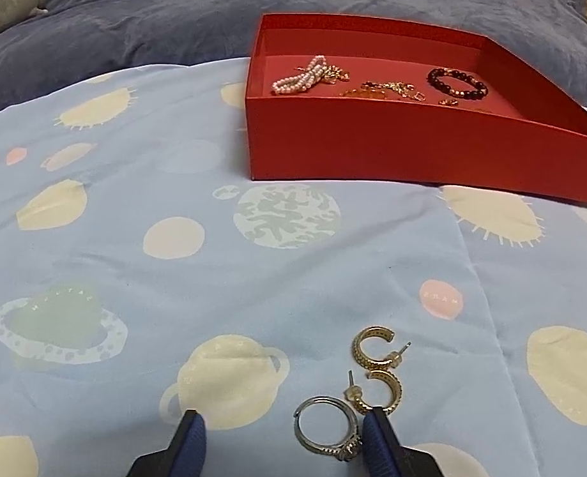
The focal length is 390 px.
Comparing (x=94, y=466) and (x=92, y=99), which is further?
(x=92, y=99)

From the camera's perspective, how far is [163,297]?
15.3 cm

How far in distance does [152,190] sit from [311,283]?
0.11 m

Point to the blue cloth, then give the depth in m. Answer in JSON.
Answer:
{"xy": [94, 251], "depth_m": 0.173}

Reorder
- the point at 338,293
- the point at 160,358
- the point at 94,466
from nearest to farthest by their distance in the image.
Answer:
the point at 94,466 < the point at 160,358 < the point at 338,293

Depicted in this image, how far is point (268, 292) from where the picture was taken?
0.512ft

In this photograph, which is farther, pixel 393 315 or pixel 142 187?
pixel 142 187

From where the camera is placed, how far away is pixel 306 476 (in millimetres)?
103

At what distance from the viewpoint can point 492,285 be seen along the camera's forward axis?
0.539ft

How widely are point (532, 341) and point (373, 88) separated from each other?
0.25 m

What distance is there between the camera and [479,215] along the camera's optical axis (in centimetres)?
20.0

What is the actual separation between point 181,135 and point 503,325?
0.22m

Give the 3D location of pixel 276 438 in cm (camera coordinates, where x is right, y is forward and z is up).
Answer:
(-0.5, 11.2, -6.2)

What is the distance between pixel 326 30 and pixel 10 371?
1.277 feet

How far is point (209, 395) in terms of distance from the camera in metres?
0.12

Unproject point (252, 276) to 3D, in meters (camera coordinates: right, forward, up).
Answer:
(-0.017, 0.163, -0.015)

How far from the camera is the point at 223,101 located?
294 mm

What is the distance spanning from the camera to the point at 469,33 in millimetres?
360
